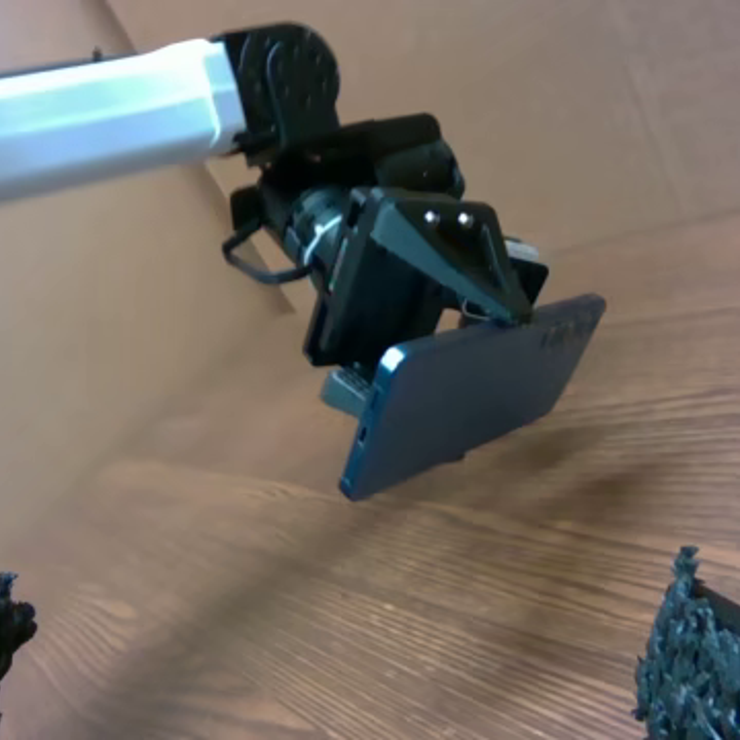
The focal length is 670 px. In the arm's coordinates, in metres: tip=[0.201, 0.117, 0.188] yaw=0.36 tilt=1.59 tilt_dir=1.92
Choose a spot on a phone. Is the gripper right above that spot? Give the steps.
Phone: at (471, 381)
Going straight down, the gripper lands: below the picture
Offset right in the picture: about 0.025 m
Offset up in the picture: about 0.186 m
Picture right, in the arm's axes = (cos(yaw), sin(yaw)) = (cos(0.36), sin(0.36)) = (0.936, 0.352)
Picture up, in the arm's axes = (-sin(yaw), cos(yaw)) = (-0.352, 0.936)
Move = offset right * picture right + offset up * picture up = 0.025 * (0.936, 0.352) + 0.186 * (-0.352, 0.936) = (-0.042, 0.183) m
Goal = tip + move = (0.201, 0.117) + (-0.042, 0.183) = (0.159, 0.300) m
Distance to move = sqrt((-0.042)^2 + 0.183^2) = 0.188 m
Lined up (within 0.02 m)? 0.188 >= 0.02, so no
